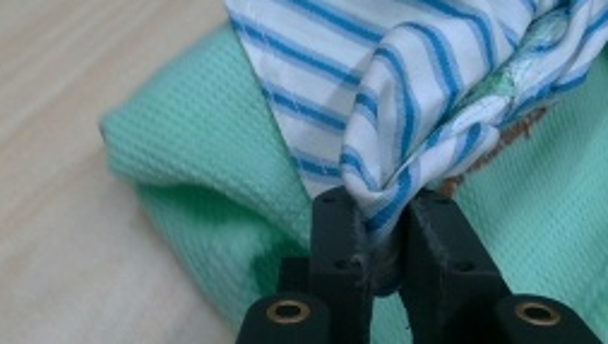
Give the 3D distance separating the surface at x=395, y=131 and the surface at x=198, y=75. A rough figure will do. approximately 2 inches
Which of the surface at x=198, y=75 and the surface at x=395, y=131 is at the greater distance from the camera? the surface at x=198, y=75
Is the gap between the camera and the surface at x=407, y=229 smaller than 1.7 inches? no
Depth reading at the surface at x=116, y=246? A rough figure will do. approximately 6 inches
